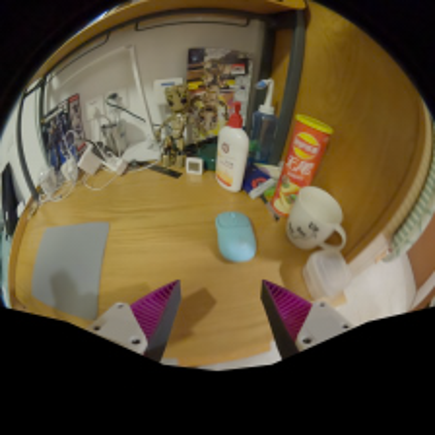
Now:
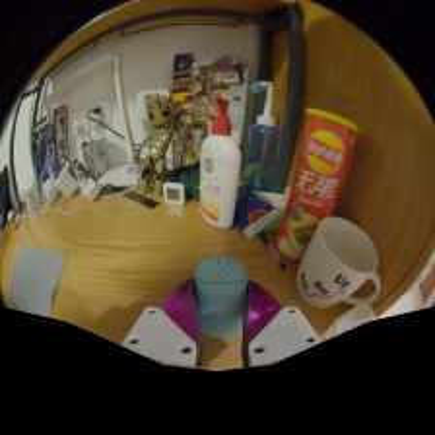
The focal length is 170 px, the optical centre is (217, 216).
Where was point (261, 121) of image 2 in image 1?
[262, 109]
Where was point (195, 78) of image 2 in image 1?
[206, 70]
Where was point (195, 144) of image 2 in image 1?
[206, 124]
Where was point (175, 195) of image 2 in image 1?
[195, 167]
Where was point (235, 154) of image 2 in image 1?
[245, 141]
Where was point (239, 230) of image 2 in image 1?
[246, 193]
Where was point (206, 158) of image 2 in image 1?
[224, 143]
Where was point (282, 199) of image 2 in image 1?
[277, 170]
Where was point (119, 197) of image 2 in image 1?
[145, 170]
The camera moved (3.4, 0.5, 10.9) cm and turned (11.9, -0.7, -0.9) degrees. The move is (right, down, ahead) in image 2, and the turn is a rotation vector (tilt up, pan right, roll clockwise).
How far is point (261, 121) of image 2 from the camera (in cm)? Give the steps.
Match in image 1: (262, 109)
Lens distortion: too large to triangulate
Estimated depth ≈ 30.4 cm
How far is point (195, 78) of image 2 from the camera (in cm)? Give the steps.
Match in image 1: (206, 70)
Lens distortion: too large to triangulate
Estimated depth ≈ 30.9 cm
